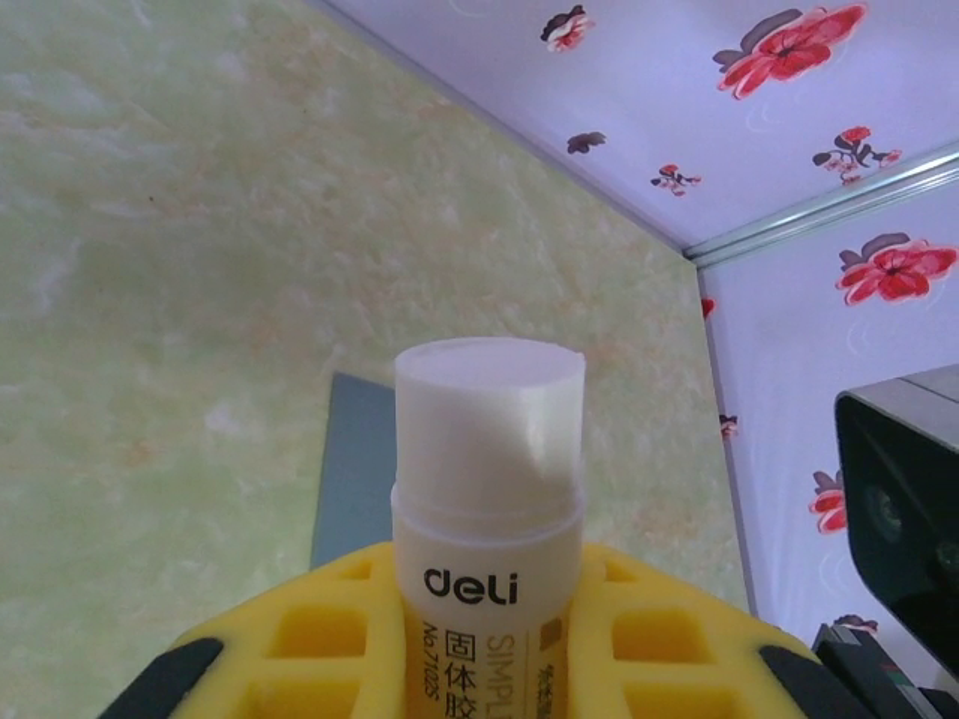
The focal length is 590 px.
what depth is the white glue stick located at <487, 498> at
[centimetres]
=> 6.4cm
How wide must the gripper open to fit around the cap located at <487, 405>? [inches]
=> 0.8in
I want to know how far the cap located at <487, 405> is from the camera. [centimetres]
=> 6.1cm
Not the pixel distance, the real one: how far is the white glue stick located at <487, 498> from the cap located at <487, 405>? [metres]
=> 0.011m
